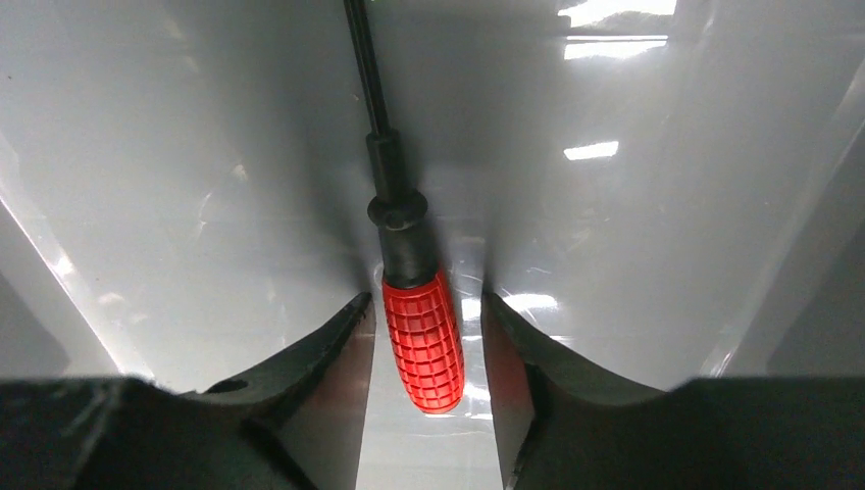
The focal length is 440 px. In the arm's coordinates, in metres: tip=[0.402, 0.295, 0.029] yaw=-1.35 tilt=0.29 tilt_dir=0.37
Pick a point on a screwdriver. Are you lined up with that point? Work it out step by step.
Screwdriver: pixel (421, 342)
Going straight down, the gripper lands at: (429, 298)
Gap right in the picture ≈ -0.002 m
Gap up in the picture ≈ -0.005 m
Picture right, in the arm's axes = (cos(yaw), sin(yaw)) = (cos(-1.35), sin(-1.35)) = (0.219, -0.976)
Picture up, in the arm's axes = (-sin(yaw), cos(yaw)) = (0.976, 0.219)
Move = gap right × picture right + gap up × picture up = -0.002 × (0.219, -0.976) + (-0.005) × (0.976, 0.219) = (-0.005, 0.001) m
Target = tip + move = (0.402, 0.295) + (-0.005, 0.001) = (0.397, 0.296) m
Length of the move = √((-0.005)² + 0.001²) = 0.005 m
Lined up (within 0.02 m)? 0.005 < 0.02, so yes
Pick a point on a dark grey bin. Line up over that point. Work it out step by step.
Dark grey bin: pixel (205, 185)
Going straight down, the gripper lands at: (429, 298)
Gap right in the picture ≈ -0.066 m
Gap up in the picture ≈ 0.041 m
Picture right, in the arm's axes = (cos(yaw), sin(yaw)) = (cos(-1.35), sin(-1.35)) = (0.219, -0.976)
Picture up, in the arm's axes = (-sin(yaw), cos(yaw)) = (0.976, 0.219)
Move = gap right × picture right + gap up × picture up = -0.066 × (0.219, -0.976) + 0.041 × (0.976, 0.219) = (0.026, 0.073) m
Target = tip + move = (0.402, 0.295) + (0.026, 0.073) = (0.428, 0.368) m
Length of the move = √(0.026² + 0.073²) = 0.077 m
Lined up before the move (within 0.02 m)? 0.077 ≥ 0.02, so no
